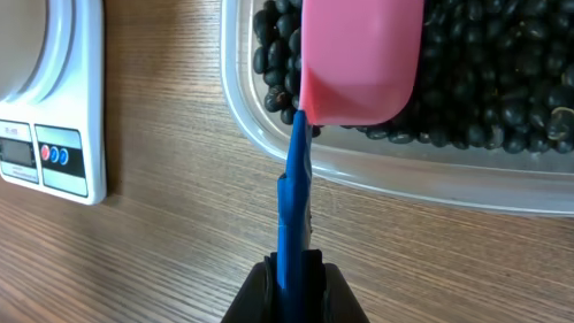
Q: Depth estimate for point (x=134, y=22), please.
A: Estimated at 27.6 cm.
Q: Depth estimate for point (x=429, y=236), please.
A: Estimated at 18.5 cm.
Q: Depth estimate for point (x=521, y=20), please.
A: Estimated at 13.7 cm.
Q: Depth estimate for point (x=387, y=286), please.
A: Estimated at 19.9 cm.
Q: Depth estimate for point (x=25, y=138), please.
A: Estimated at 33.0 cm.
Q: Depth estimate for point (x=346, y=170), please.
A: Estimated at 13.0 cm.
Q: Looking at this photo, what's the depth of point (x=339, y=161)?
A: Its depth is about 13.3 cm.
